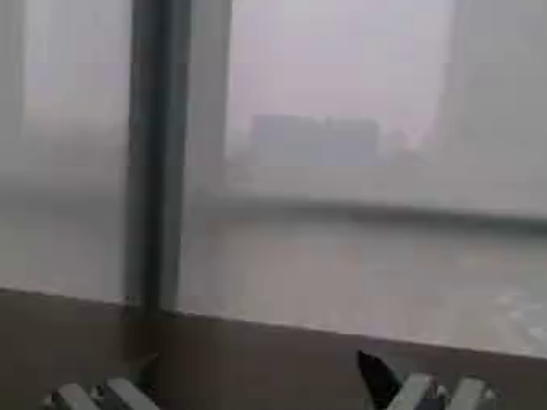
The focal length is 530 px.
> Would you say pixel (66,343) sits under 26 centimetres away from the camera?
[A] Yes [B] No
[B] No
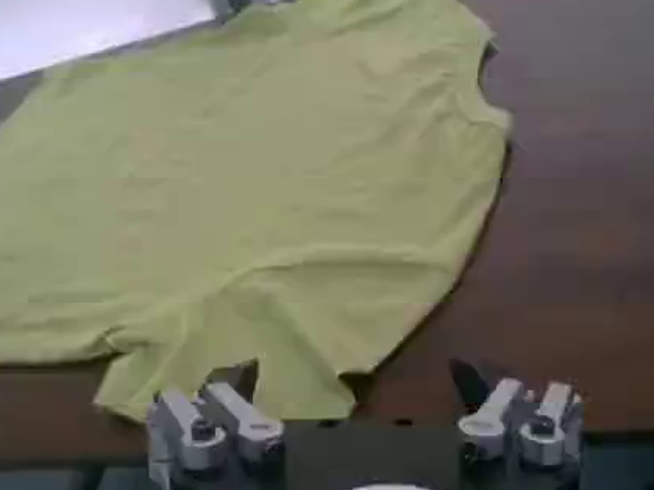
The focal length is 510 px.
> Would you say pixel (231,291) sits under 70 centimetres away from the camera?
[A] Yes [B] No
[A] Yes
